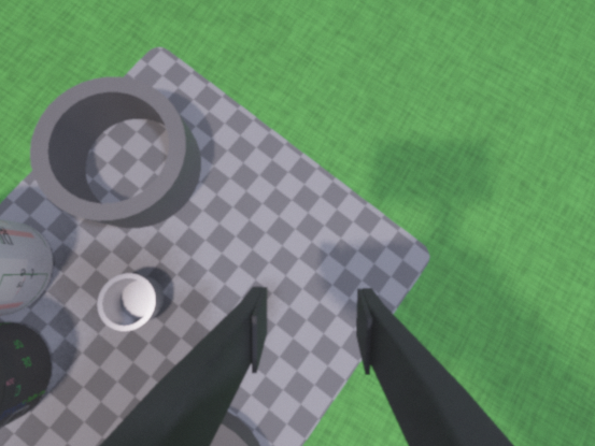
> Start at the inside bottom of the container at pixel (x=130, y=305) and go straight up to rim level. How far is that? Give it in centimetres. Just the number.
2
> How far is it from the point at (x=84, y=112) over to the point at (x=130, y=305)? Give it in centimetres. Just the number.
14
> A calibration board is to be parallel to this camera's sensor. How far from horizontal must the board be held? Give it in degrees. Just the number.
7
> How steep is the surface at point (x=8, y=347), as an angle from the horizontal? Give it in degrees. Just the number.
90
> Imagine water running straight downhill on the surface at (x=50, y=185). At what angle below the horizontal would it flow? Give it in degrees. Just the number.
0
